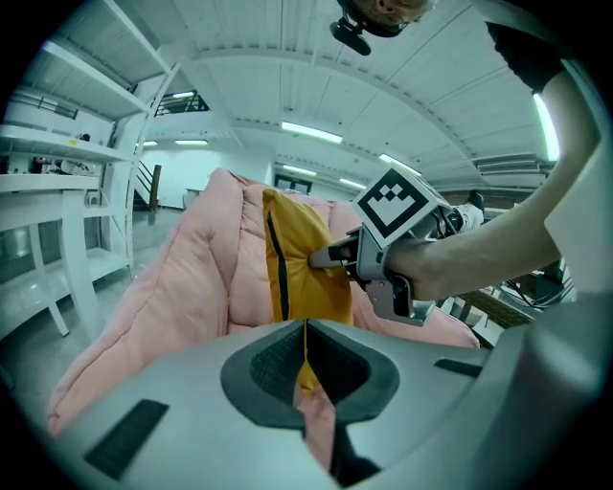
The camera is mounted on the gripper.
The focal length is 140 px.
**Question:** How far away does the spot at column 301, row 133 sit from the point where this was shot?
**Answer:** Around 2.822 m

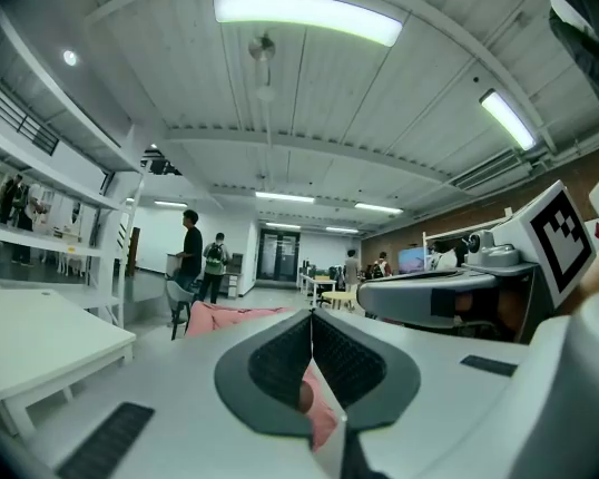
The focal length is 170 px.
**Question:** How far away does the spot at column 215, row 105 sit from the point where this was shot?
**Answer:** Around 1.643 m

